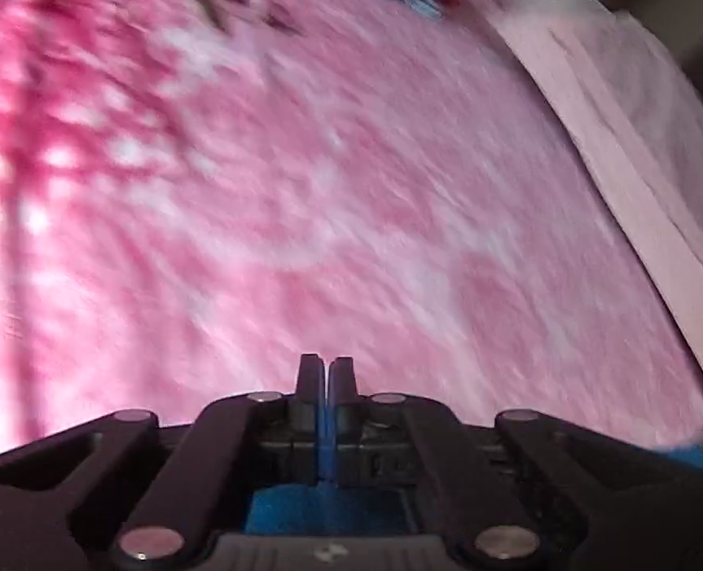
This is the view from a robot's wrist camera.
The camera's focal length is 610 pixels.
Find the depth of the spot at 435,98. approximately 54.5 cm
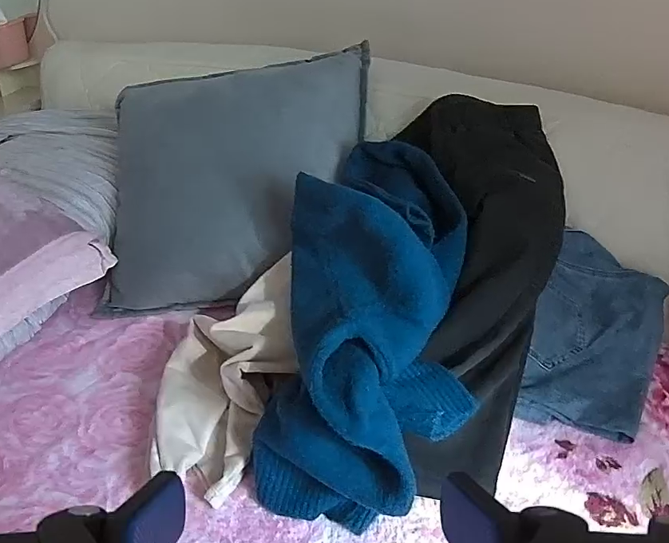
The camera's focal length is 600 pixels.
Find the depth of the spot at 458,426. approximately 56.6 cm
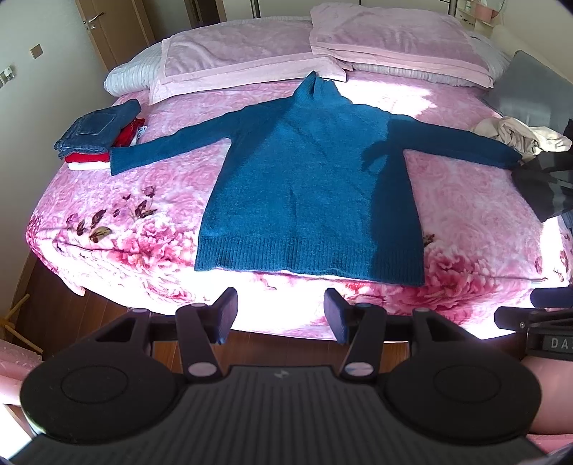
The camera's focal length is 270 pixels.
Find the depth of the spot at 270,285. approximately 48.1 cm
